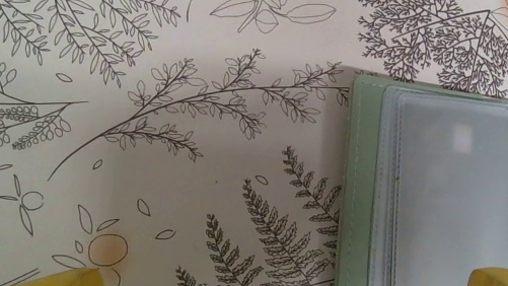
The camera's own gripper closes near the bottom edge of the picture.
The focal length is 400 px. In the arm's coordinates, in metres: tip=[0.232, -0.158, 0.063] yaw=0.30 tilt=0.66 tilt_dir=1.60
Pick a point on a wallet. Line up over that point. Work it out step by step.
Wallet: at (464, 182)
Going straight down, the gripper lands at: (271, 259)
Error right in the picture ≈ 0.073 m
Error up in the picture ≈ 0.027 m
Picture right, in the arm's axes = (cos(yaw), sin(yaw)) = (cos(0.30), sin(0.30)) = (0.955, 0.296)
Picture up, in the arm's axes = (-sin(yaw), cos(yaw)) = (-0.296, 0.955)
Move = error right × picture right + error up × picture up = 0.073 × (0.955, 0.296) + 0.027 × (-0.296, 0.955) = (0.062, 0.047) m
New position = tip + move = (0.232, -0.158) + (0.062, 0.047) = (0.294, -0.111) m
Distance to move = √(0.062² + 0.047²) = 0.078 m
Lined up before moving (within 0.02 m)? 0.078 ≥ 0.02, so no
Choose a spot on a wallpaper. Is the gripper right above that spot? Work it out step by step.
Wallpaper: at (169, 45)
Going straight down, the gripper lands at: (271, 259)
Error right in the picture ≈ -0.039 m
Error up in the picture ≈ 0.080 m
Picture right, in the arm's axes = (cos(yaw), sin(yaw)) = (cos(0.30), sin(0.30)) = (0.955, 0.296)
Picture up, in the arm's axes = (-sin(yaw), cos(yaw)) = (-0.296, 0.955)
Move = error right × picture right + error up × picture up = -0.039 × (0.955, 0.296) + 0.080 × (-0.296, 0.955) = (-0.061, 0.065) m
New position = tip + move = (0.232, -0.158) + (-0.061, 0.065) = (0.171, -0.093) m
Distance to move = √((-0.061)² + 0.065²) = 0.089 m
Lined up (within 0.02 m)? 0.089 ≥ 0.02, so no
